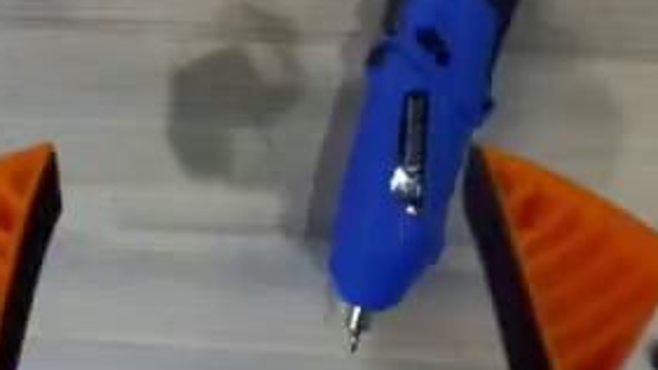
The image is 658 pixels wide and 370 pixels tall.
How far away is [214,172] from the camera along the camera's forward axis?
0.387m

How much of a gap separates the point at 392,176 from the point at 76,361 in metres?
0.180

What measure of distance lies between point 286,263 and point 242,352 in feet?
0.160

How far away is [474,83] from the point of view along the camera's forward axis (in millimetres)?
345

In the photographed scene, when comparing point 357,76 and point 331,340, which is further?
point 331,340

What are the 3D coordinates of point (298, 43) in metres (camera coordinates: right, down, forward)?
(-0.014, -0.063, 0.374)

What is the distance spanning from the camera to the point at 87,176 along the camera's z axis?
385 millimetres

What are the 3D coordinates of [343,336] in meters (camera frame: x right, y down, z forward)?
(0.006, 0.071, 0.409)

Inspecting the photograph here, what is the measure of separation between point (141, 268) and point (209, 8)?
0.125 m

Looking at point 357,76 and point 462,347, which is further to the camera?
point 462,347

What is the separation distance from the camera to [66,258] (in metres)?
0.393

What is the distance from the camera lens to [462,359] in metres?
0.415

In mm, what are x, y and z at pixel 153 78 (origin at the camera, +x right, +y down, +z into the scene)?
(-79, -48, 375)

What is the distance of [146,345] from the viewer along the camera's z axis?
406 mm

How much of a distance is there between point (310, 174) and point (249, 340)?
85mm

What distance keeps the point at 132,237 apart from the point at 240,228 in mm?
50

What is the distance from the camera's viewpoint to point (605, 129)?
0.391 m

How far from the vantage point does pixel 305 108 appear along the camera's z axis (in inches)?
15.04

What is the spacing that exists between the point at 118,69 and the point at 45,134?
0.045 metres

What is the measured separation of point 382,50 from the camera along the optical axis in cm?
34.6
